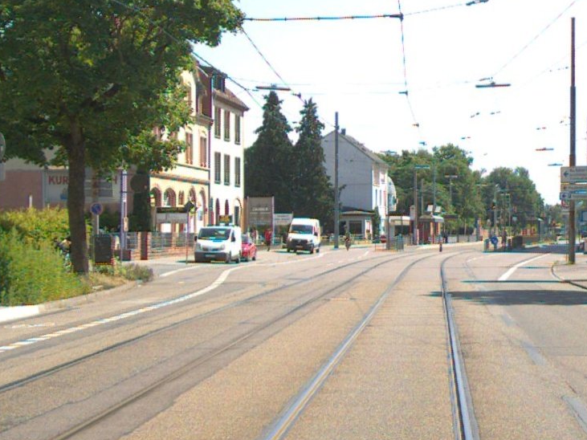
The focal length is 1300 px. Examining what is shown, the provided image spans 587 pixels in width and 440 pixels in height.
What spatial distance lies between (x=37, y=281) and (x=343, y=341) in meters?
11.5

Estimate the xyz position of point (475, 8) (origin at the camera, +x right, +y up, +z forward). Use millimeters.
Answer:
(3451, 3833, 24439)

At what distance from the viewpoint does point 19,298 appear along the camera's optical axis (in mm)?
27713

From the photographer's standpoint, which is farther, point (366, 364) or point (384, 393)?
point (366, 364)

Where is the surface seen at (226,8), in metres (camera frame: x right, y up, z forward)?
(-1.76, 5.43, 35.48)

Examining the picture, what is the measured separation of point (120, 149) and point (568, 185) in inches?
1116

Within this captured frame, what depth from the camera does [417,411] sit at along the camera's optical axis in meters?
11.4

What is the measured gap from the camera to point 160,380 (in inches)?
572

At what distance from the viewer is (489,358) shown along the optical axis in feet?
52.4

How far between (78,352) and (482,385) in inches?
277

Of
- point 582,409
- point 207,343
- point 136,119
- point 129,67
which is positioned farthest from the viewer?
point 136,119

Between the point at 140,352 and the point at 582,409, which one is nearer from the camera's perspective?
the point at 582,409

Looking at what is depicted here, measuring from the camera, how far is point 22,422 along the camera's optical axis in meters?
11.3

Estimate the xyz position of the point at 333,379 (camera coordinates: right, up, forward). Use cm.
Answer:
(45, -167, 1433)

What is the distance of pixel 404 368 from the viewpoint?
15.0m

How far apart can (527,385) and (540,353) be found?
3515 millimetres

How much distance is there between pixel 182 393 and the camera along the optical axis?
43.0ft

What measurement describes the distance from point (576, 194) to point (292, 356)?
45.4 m

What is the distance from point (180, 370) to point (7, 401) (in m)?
2.94

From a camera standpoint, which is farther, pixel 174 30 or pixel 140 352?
pixel 174 30

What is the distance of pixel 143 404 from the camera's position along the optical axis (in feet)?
40.7

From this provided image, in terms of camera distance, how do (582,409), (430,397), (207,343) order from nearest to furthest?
(582,409)
(430,397)
(207,343)

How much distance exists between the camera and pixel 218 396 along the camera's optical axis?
12869 millimetres
